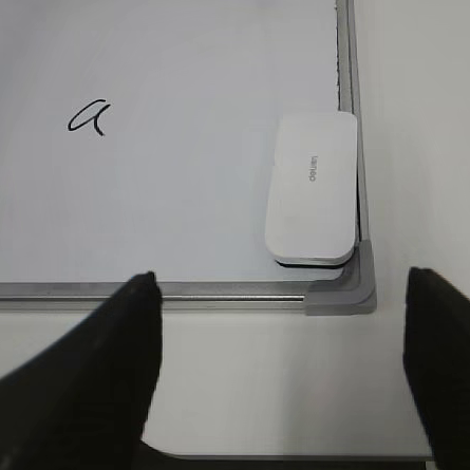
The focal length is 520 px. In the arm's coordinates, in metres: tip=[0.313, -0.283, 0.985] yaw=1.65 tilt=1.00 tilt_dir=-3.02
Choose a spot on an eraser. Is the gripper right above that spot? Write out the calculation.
Eraser: at (312, 187)
Going straight down, the gripper lands at: (301, 442)
Error right in the image ~ 0.015 m
Error up in the image ~ 0.168 m
Image right, in the arm's axes = (cos(yaw), sin(yaw)) = (cos(1.65), sin(1.65)) = (-0.079, 0.997)
Image up, in the arm's axes = (-sin(yaw), cos(yaw)) = (-0.997, -0.079)
Move = error right * image right + error up * image up = 0.015 * (-0.079, 0.997) + 0.168 * (-0.997, -0.079) = (-0.169, 0.002) m
Target = tip + move = (0.313, -0.283) + (-0.169, 0.002) = (0.144, -0.281) m
Length of the move = sqrt((-0.169)**2 + 0.002**2) = 0.169 m
Lined up (within 0.02 m)? 0.169 >= 0.02, so no
